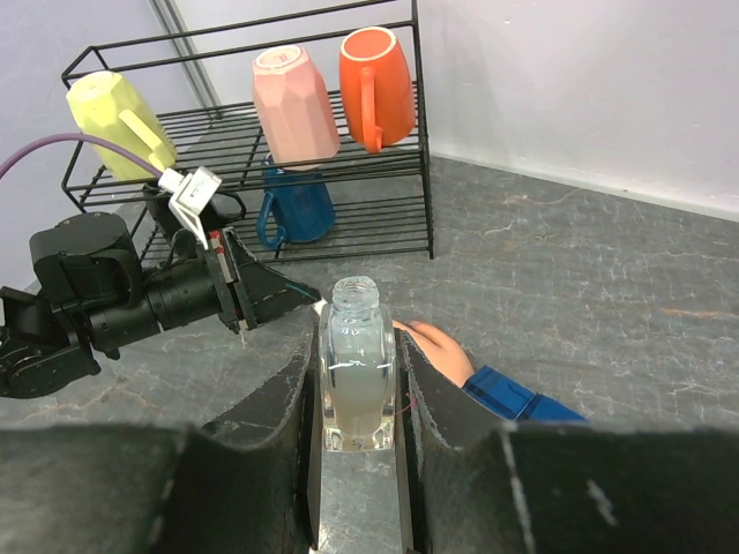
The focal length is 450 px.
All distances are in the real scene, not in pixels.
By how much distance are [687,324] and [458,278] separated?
24.6 cm

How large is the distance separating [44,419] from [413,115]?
56.4 cm

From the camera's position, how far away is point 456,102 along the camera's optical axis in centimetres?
66.2

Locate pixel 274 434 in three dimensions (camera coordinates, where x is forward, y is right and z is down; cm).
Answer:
(6.6, -1.4, 2.3)

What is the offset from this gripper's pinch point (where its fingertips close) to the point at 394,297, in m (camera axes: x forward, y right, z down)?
(0.408, 0.035, 0.003)

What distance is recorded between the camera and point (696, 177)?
0.560 meters

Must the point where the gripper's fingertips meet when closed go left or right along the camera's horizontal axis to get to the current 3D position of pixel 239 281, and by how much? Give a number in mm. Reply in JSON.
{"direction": "left", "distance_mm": 117}

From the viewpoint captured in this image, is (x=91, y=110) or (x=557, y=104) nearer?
(x=91, y=110)

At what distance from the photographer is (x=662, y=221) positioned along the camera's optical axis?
0.562 metres

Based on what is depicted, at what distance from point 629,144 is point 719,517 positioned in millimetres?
655

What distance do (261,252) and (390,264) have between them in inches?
7.38

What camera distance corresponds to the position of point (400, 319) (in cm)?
53.7

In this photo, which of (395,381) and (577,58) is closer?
(395,381)

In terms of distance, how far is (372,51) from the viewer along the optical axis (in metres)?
0.450

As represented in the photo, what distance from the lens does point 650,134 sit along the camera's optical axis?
553mm

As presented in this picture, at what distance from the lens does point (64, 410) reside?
0.536 metres

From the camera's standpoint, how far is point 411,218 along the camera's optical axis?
2.085 feet

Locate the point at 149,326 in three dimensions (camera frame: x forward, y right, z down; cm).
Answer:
(39.9, -19.3, 4.3)

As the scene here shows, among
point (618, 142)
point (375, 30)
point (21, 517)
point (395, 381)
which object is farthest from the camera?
point (618, 142)

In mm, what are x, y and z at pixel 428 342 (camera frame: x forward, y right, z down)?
(474, 65, 67)

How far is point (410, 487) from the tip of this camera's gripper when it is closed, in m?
0.056

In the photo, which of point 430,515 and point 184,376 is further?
point 184,376

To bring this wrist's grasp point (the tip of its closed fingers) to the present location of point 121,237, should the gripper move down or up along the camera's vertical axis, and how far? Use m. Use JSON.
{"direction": "up", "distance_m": 0.052}

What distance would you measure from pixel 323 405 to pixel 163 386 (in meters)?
0.483

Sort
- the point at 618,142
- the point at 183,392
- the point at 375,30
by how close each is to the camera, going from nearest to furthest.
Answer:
the point at 375,30 < the point at 183,392 < the point at 618,142

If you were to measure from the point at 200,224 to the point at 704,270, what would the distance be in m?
0.547

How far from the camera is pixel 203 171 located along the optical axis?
409 mm
